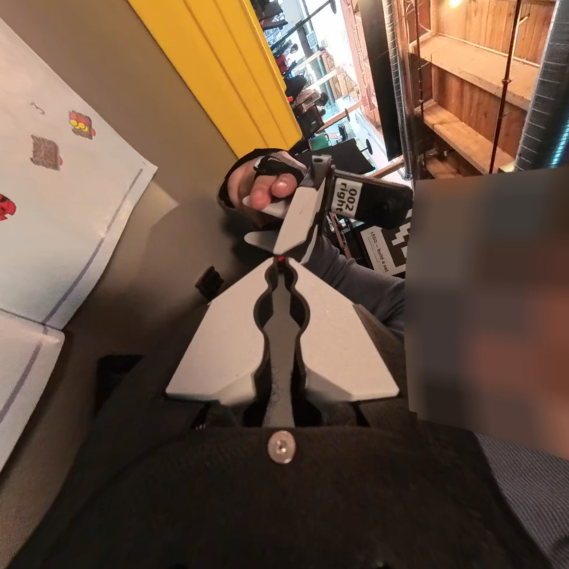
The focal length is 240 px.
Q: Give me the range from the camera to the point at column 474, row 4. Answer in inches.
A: approximately 130.9 in
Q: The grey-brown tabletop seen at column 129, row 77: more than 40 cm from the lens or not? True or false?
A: false
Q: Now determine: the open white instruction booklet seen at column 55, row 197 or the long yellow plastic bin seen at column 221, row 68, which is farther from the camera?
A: the long yellow plastic bin
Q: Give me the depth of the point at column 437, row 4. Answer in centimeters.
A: approximately 397.3 cm
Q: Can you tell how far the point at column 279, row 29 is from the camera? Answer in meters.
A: approximately 4.329 m
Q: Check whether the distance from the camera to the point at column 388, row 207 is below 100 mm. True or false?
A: false
